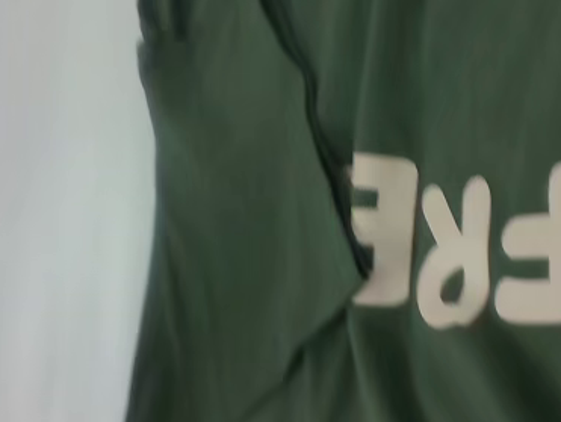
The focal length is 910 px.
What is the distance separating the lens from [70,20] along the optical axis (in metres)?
0.667

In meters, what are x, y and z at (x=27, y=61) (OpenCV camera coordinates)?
(-0.200, -0.119, 0.750)

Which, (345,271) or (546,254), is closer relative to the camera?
(546,254)

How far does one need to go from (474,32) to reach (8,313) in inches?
21.50

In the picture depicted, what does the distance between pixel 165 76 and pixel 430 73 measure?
194 mm

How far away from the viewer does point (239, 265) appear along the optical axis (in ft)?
1.367

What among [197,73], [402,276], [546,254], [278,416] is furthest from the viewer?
[197,73]

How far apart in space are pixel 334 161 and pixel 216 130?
100 mm

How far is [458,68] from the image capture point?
30.4 centimetres

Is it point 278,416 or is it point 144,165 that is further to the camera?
point 144,165

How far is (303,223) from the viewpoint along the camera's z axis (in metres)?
0.370

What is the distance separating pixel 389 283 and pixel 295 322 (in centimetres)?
6.0

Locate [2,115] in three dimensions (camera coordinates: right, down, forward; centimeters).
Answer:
(-23.7, -8.1, 80.6)

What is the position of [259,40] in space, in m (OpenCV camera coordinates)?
(-0.009, -0.077, 0.417)

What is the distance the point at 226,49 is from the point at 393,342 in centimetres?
18.7

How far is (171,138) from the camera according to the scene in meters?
0.465

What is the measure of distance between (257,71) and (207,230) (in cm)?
8.1

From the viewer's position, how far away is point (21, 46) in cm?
77.0

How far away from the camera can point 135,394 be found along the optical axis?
1.592 ft

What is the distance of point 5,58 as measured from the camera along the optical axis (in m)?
0.809

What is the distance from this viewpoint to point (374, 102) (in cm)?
33.0

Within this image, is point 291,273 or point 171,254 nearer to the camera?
point 291,273

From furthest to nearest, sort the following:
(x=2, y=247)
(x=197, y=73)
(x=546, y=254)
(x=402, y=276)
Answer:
(x=2, y=247) > (x=197, y=73) > (x=402, y=276) > (x=546, y=254)
